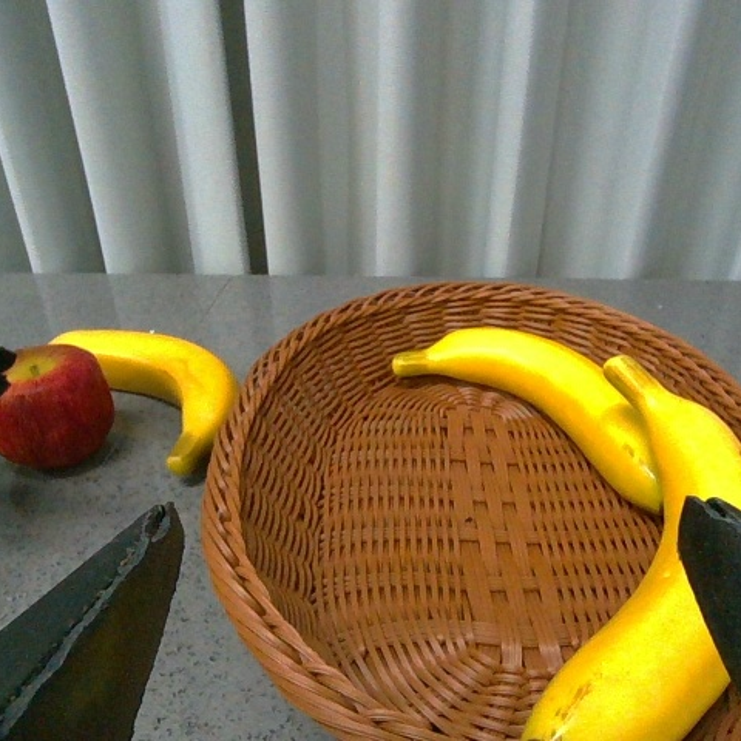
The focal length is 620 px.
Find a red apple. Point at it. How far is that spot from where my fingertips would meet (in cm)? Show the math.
Where the fingertips would meet: pixel (410, 516), depth ≈ 10.0 cm
Red apple: pixel (50, 420), depth ≈ 33.4 cm
Ahead = object depth − fingertip depth = 33.4 − 10.0 = 23.4 cm
Right of the fingertips ≈ -17.9 cm
Down from the fingertips ≈ 0.1 cm
Distance = √(ahead² + right² + down²) = √(23.4² + (-17.9)² + 0.1²) = 29.5 cm
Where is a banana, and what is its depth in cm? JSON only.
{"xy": [170, 369], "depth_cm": 39.3}
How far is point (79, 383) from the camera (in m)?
0.347
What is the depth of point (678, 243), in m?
0.633
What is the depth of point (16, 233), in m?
0.672
